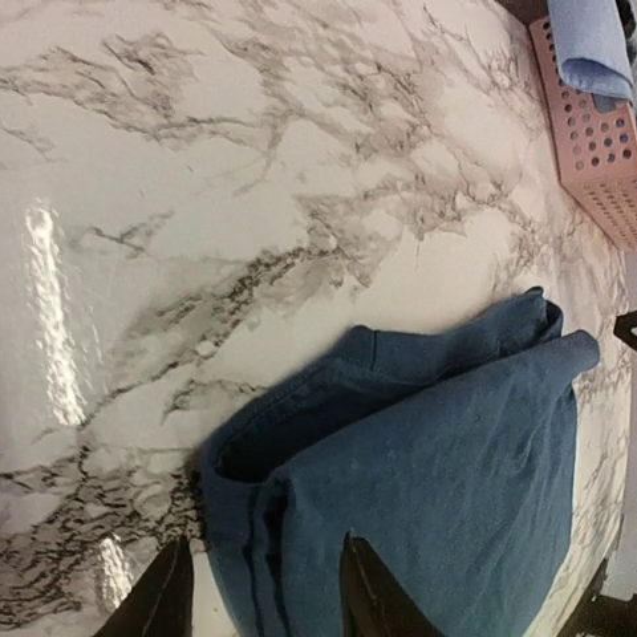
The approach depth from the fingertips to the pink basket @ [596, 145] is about 266 millimeters.
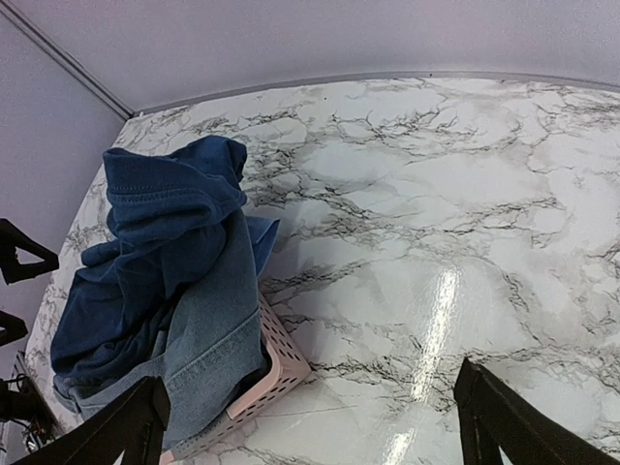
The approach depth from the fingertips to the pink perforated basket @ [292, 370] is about 127 millimeters.
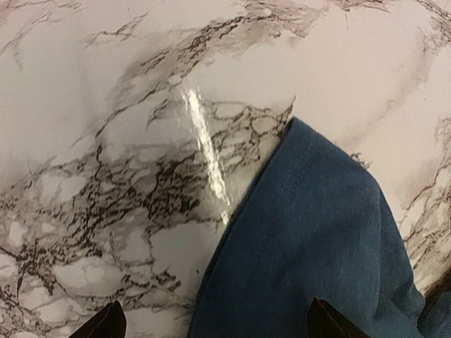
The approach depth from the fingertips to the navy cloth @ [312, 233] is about 37 millimeters.
